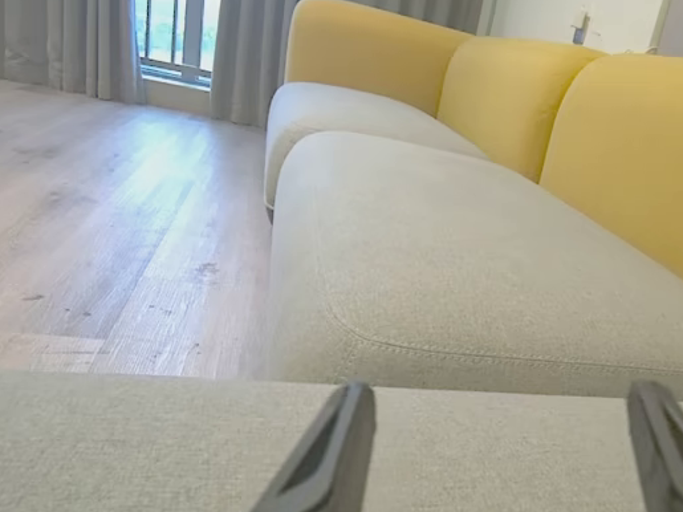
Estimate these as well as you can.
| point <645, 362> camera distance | 0.581 metres |
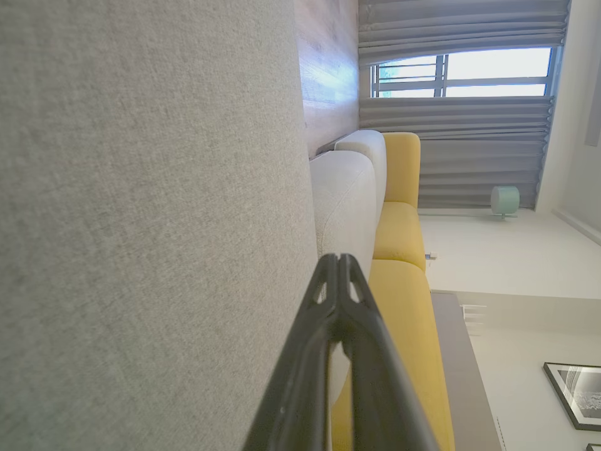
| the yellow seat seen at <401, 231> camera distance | 2.081 metres |
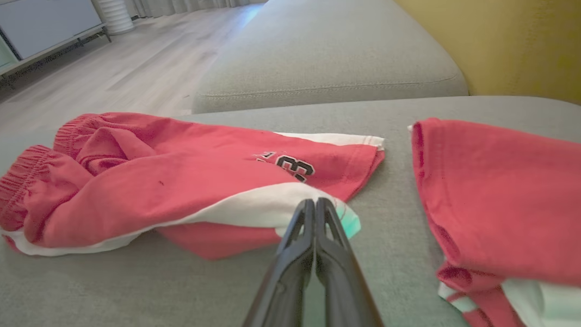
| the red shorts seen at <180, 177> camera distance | 0.173 metres |
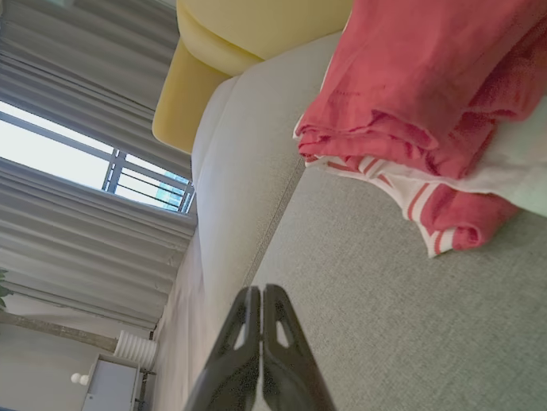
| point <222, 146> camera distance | 1.176 metres |
